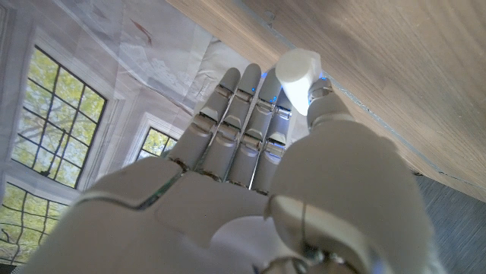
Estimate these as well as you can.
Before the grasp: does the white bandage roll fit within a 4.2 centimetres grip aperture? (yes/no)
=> yes
